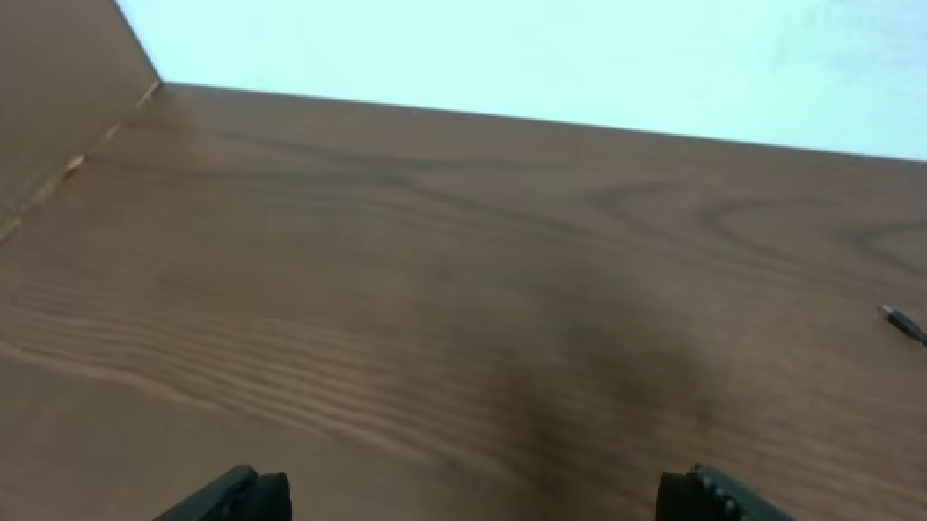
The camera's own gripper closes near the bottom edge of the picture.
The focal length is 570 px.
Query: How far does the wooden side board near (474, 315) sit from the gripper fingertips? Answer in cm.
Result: That's about 34.0 cm.
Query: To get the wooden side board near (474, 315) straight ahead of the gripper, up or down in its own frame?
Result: Go down.
